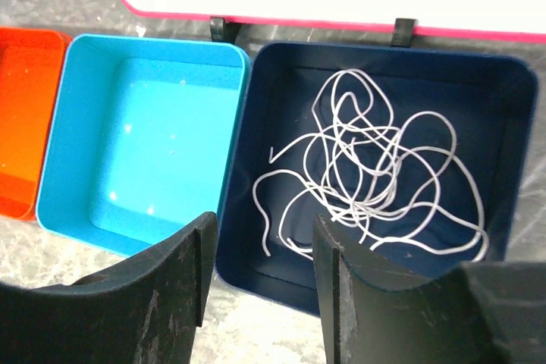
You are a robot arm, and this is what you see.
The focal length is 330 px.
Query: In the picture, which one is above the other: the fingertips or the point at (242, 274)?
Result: the fingertips
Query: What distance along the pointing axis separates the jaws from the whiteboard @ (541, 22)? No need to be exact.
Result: 122 millimetres
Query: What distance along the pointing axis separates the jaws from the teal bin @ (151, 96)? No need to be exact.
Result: 200 millimetres
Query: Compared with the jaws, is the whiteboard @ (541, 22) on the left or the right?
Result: right
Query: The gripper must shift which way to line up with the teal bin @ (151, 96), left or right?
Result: left
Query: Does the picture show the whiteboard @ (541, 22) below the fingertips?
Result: no
